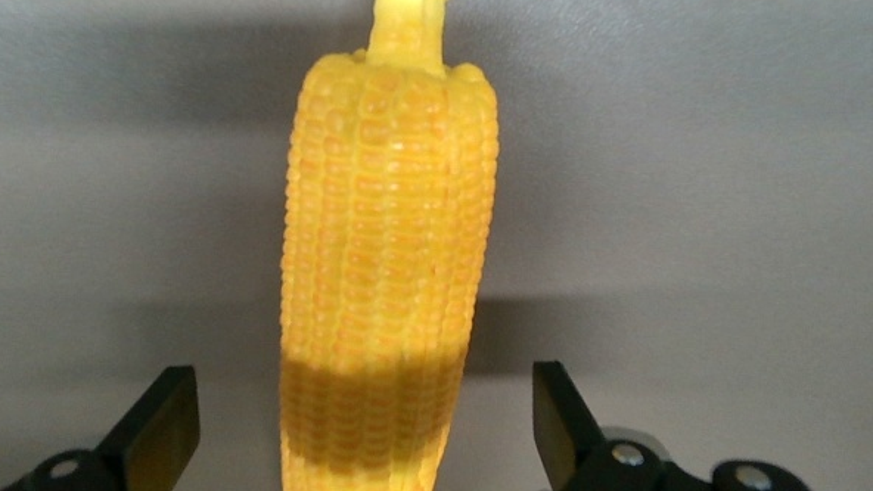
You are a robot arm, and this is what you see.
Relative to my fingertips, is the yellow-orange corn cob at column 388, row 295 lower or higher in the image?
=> higher
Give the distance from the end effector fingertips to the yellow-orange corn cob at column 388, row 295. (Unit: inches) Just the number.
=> 2.1
